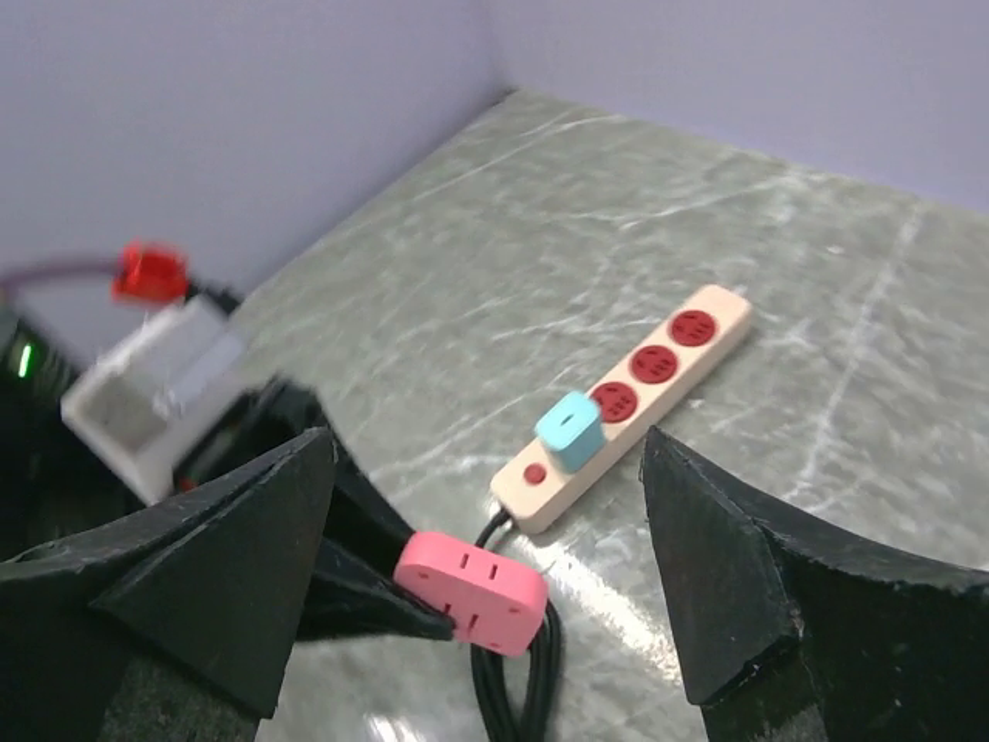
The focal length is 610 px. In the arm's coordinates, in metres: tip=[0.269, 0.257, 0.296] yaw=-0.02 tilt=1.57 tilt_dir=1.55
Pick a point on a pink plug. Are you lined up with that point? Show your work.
Pink plug: at (492, 595)
Spot straight below the gripper: (635, 694)
Gap right in the picture ≈ -0.035 m
Gap up in the picture ≈ 0.004 m
Picture right, in the arm's axes = (cos(yaw), sin(yaw)) = (cos(-0.02), sin(-0.02)) = (1.000, -0.020)
Picture up, in the arm's axes = (-sin(yaw), cos(yaw)) = (0.020, 1.000)
Move = gap right · picture right + gap up · picture up = -0.035 · (1.000, -0.020) + 0.004 · (0.020, 1.000) = (-0.035, 0.005) m
New position = tip + move = (0.269, 0.257) + (-0.035, 0.005) = (0.234, 0.262) m
Distance to move = √((-0.035)² + 0.005²) = 0.035 m
Lined up (within 0.02 m)? 0.035 ≥ 0.02, so no
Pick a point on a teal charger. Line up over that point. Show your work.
Teal charger: at (572, 428)
Spot straight below the gripper: (635, 694)
Gap right in the picture ≈ -0.013 m
Gap up in the picture ≈ 0.143 m
Picture right, in the arm's axes = (cos(yaw), sin(yaw)) = (cos(-0.02), sin(-0.02)) = (1.000, -0.020)
Picture up, in the arm's axes = (-sin(yaw), cos(yaw)) = (0.020, 1.000)
Move = gap right · picture right + gap up · picture up = -0.013 · (1.000, -0.020) + 0.143 · (0.020, 1.000) = (-0.010, 0.143) m
New position = tip + move = (0.269, 0.257) + (-0.010, 0.143) = (0.259, 0.400) m
Distance to move = √((-0.010)² + 0.143²) = 0.143 m
Lined up before moving (within 0.02 m)? 0.143 ≥ 0.02, so no
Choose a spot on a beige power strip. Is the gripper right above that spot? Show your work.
Beige power strip: at (682, 351)
Spot straight below the gripper: (635, 694)
Gap right in the picture ≈ 0.068 m
Gap up in the picture ≈ 0.226 m
Picture right, in the arm's axes = (cos(yaw), sin(yaw)) = (cos(-0.02), sin(-0.02)) = (1.000, -0.020)
Picture up, in the arm's axes = (-sin(yaw), cos(yaw)) = (0.020, 1.000)
Move = gap right · picture right + gap up · picture up = 0.068 · (1.000, -0.020) + 0.226 · (0.020, 1.000) = (0.073, 0.225) m
New position = tip + move = (0.269, 0.257) + (0.073, 0.225) = (0.342, 0.482) m
Distance to move = √(0.073² + 0.225²) = 0.237 m
Lined up (within 0.02 m)? 0.237 ≥ 0.02, so no
